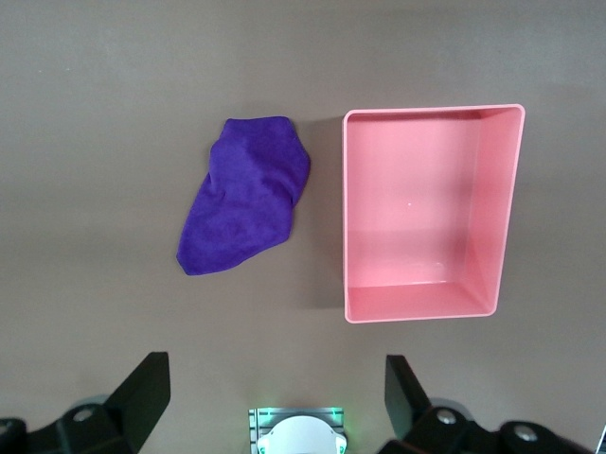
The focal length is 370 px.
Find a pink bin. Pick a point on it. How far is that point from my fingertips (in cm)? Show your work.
Where the fingertips would meet: pixel (281, 361), depth ≈ 16.4 cm
Pink bin: pixel (430, 172), depth ≈ 60.0 cm
Forward = object depth − fingertip depth = 60.0 − 16.4 = 43.6 cm
Right of the fingertips ≈ 21.6 cm
Down from the fingertips ≈ -15.2 cm
Distance = √(forward² + right² + down²) = √(43.6² + 21.6² + (-15.2)²) = 51.0 cm
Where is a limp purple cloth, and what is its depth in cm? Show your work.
Position in the image: (240, 213)
Opposite edges: (224, 270), (272, 117)
Span in pixels = √((272 − 224)² + (270 − 117)²) = 160 px
Actual span ≈ 27.5 cm
Depth = focal length × actual span / span in pixels = 370 × 27.5 / 160 = 63.6 cm
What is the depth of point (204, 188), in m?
0.603
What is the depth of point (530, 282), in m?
0.674
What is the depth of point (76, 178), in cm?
59.4
